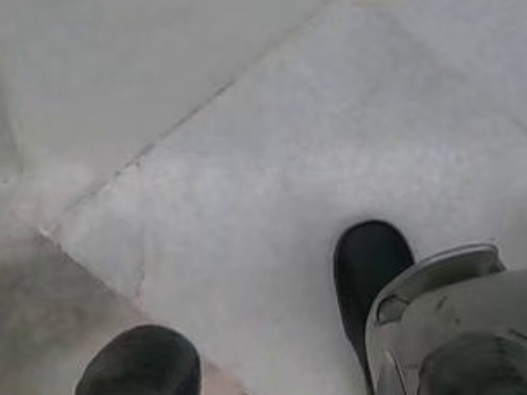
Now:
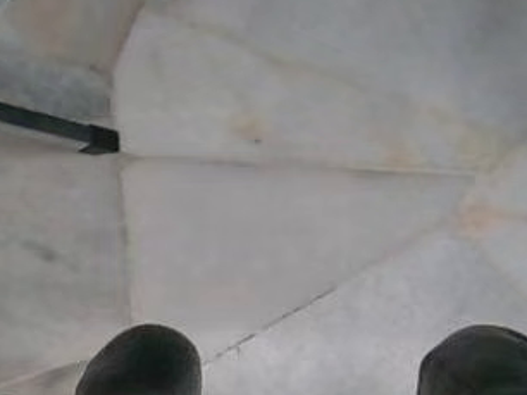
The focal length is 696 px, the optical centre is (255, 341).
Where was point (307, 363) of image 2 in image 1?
[213, 169]
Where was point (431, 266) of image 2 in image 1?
[338, 42]
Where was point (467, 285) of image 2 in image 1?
[379, 59]
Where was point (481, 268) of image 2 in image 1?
[393, 37]
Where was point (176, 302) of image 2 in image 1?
[61, 119]
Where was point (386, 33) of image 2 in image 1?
out of view
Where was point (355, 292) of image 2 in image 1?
[257, 82]
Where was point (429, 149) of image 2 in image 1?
out of view
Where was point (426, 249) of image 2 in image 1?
[330, 22]
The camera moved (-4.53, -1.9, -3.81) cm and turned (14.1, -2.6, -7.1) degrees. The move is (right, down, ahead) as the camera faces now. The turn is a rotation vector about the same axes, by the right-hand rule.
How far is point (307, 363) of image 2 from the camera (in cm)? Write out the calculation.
In image 1: (213, 169)
Lens distortion: small
Without the rotation = (213, 169) rotated by (-14.1, 2.6, 7.1) degrees = (256, 342)
Parallax in x = 256 - 307 = -51 px
Pixels from centre = 256 - 255 = 1 px
Depth = (focal length * move right - pixels from centre * move ahead) / parallax = (696 * (-4.53) - 1 * (-3.81)) / (-51) = (-3152.88 - (-3.81)) / (-51) = -3149.07 / (-51) = 61.7 cm
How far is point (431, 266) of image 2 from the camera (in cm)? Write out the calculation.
In image 1: (338, 42)
Lens distortion: small
Without the rotation = (338, 42) rotated by (-14.1, 2.6, 7.1) degrees = (388, 240)
Parallax in x = 388 - 431 = -43 px
Pixels from centre = 388 - 255 = 133 px
Depth = (focal length * move right - pixels from centre * move ahead) / parallax = (696 * (-4.53) - 133 * (-3.81)) / (-43) = (-3152.88 - (-506.73)) / (-43) = -2646.15 / (-43) = 61.5 cm
